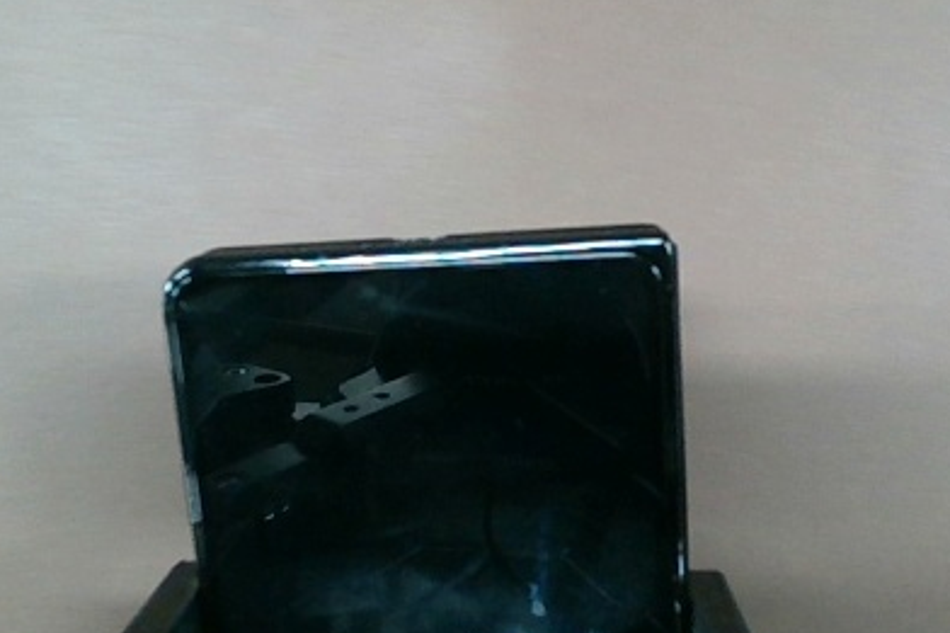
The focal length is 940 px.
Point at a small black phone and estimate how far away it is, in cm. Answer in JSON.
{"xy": [435, 454], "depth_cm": 13.2}
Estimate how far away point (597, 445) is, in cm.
13.1
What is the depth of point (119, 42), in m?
0.186
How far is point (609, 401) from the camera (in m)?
0.130
